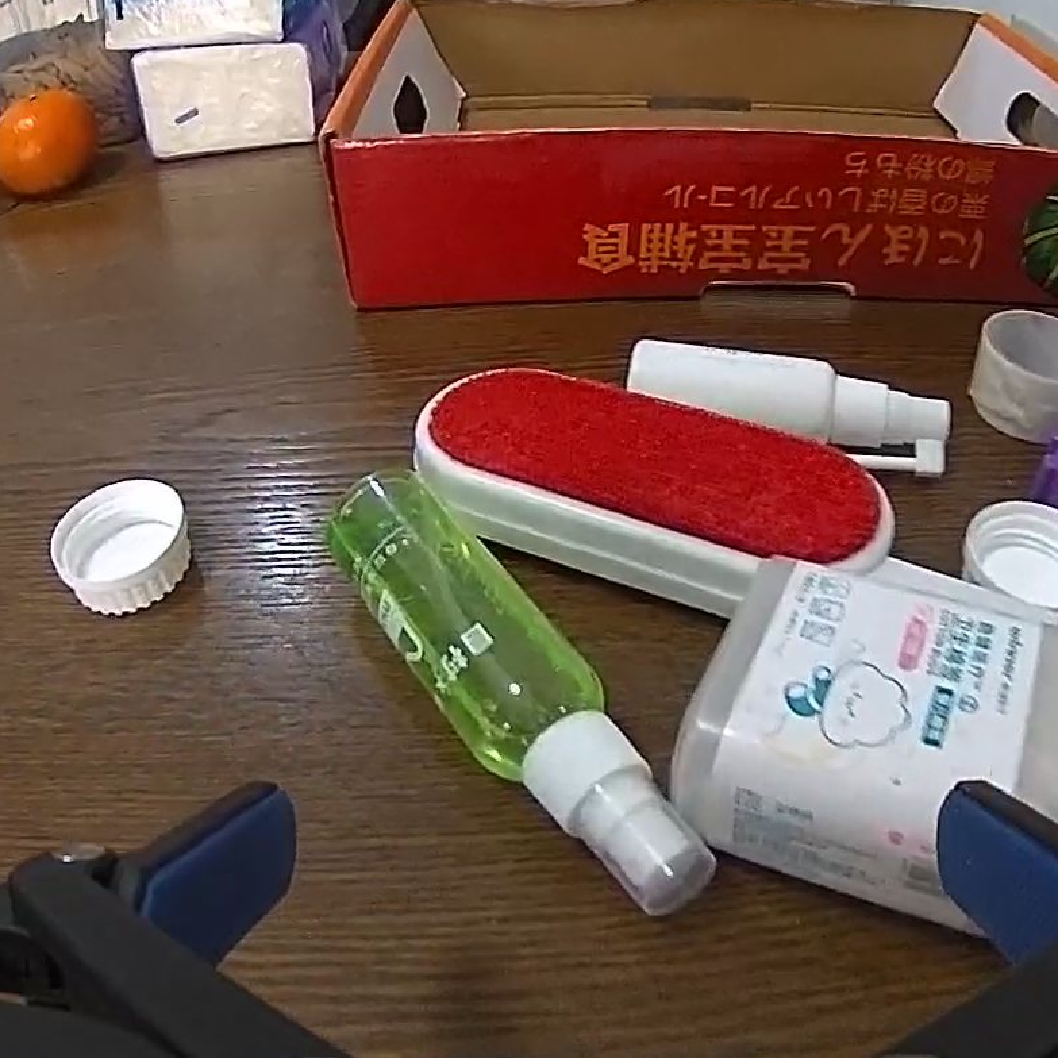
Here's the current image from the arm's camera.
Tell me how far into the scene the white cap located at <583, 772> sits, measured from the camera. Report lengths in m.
0.196 m
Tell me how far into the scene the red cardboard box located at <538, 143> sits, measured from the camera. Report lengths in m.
0.322 m
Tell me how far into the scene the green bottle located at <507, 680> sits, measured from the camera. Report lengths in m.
0.207 m
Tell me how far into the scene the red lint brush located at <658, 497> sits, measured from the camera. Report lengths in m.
0.248 m
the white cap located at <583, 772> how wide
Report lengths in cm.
1.7 cm
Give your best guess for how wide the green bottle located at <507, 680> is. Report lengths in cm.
3.0 cm
